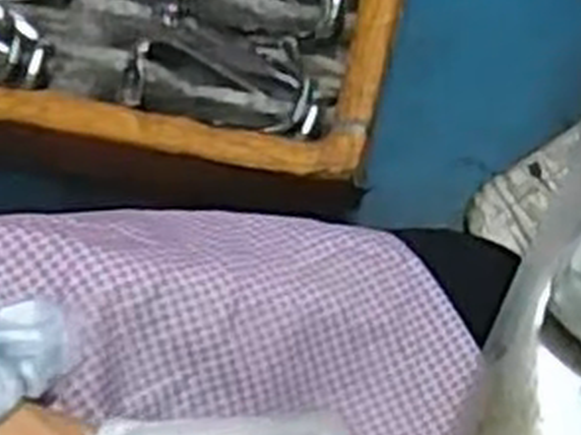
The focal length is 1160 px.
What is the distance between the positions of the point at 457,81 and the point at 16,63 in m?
0.688

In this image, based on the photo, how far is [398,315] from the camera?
1.898ft

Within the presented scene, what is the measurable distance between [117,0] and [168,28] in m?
0.039

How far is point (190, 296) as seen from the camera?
54.0cm

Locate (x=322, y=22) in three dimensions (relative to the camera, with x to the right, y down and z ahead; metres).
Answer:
(0.022, -0.128, 0.785)

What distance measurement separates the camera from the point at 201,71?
77.6cm

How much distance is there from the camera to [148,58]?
2.492 feet

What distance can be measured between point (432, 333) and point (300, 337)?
7.1cm

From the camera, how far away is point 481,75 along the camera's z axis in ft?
4.449

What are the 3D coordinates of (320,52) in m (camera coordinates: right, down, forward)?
(0.020, -0.109, 0.784)

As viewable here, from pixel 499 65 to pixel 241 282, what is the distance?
868 millimetres

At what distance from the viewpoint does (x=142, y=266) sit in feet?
1.758

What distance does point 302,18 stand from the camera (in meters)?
0.783

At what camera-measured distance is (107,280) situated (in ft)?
1.715

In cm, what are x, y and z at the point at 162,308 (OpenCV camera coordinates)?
(-5.7, 4.1, 53.2)

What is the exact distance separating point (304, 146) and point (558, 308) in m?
0.337

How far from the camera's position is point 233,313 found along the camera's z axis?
547mm
